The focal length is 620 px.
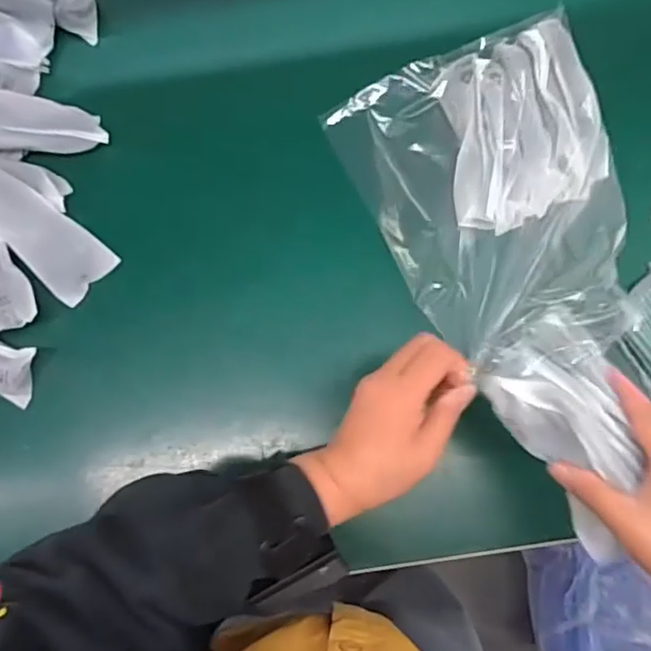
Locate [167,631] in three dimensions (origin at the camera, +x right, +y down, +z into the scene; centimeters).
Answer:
(-8.6, 16.6, 31.7)

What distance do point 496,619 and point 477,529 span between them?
750 mm

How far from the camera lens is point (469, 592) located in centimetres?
119.6

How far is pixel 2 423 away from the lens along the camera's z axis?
1.729ft

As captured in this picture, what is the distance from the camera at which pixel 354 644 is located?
364 mm

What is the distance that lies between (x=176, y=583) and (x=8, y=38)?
0.49m

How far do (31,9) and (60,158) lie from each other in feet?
0.43

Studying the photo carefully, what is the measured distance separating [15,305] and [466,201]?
0.39m

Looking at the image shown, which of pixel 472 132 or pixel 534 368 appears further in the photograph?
pixel 472 132

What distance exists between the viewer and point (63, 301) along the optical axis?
0.54m

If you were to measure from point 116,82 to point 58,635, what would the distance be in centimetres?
49.3

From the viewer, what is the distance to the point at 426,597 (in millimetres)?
702

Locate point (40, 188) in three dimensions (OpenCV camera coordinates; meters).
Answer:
(-0.245, -0.114, 0.534)

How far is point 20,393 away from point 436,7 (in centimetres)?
54.7

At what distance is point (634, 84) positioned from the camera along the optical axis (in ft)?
2.05

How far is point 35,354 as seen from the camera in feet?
1.74

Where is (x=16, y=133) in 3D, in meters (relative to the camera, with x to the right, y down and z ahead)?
(-0.263, -0.159, 0.532)

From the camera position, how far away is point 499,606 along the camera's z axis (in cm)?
117.5

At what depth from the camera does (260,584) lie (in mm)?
383

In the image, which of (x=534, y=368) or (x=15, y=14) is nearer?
(x=534, y=368)
